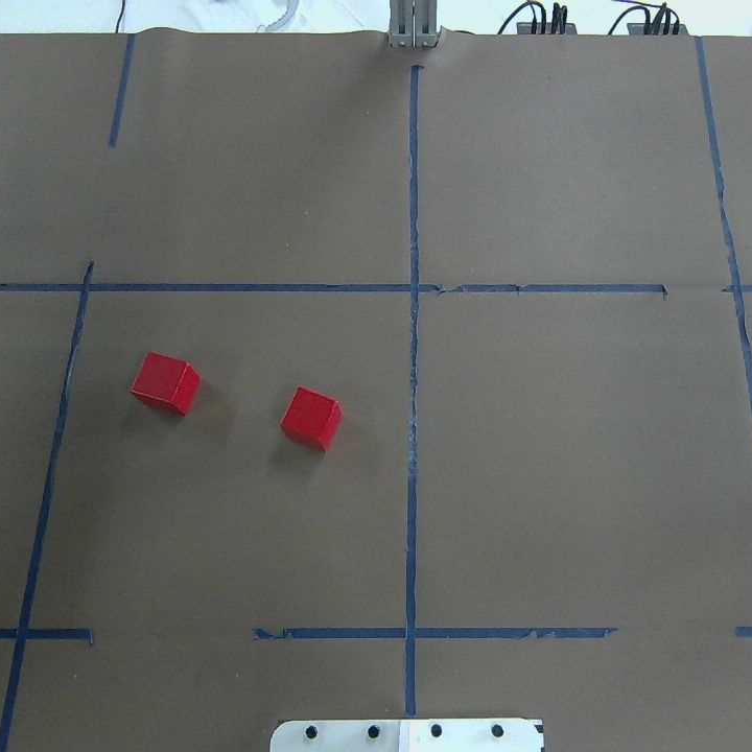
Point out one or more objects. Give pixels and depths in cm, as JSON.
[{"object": "aluminium frame post", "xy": [412, 23], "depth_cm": 99.2}]
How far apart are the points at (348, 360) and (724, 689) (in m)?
0.531
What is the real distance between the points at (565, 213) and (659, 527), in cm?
40.7
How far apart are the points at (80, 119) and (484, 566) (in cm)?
78.7
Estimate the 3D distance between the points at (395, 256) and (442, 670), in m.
0.482
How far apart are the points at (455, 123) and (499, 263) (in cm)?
22.1
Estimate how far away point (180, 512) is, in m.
0.797
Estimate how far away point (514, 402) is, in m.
0.852
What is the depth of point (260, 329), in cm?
87.9
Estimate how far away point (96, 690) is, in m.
0.733
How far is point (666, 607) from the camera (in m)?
0.767
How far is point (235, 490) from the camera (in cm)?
80.8
